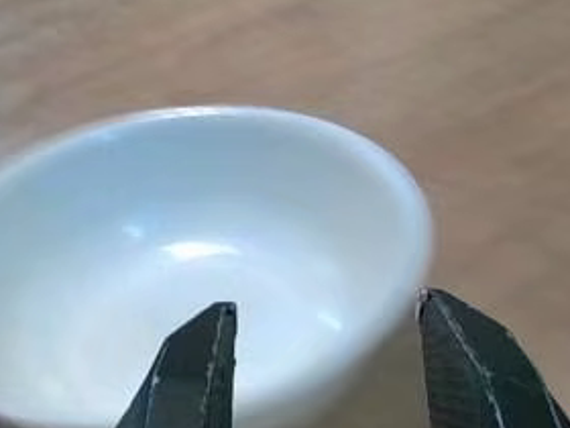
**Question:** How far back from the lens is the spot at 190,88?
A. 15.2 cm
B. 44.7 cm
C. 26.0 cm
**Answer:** B. 44.7 cm

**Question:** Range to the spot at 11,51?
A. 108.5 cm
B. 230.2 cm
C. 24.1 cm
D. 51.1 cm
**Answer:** D. 51.1 cm

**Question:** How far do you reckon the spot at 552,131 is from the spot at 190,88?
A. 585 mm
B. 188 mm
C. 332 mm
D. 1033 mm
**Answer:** B. 188 mm

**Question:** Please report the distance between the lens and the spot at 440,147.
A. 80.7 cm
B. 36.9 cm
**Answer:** B. 36.9 cm

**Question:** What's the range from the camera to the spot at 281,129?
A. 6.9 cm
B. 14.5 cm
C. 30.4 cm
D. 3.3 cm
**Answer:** C. 30.4 cm

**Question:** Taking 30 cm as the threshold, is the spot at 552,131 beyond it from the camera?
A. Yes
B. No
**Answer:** A. Yes

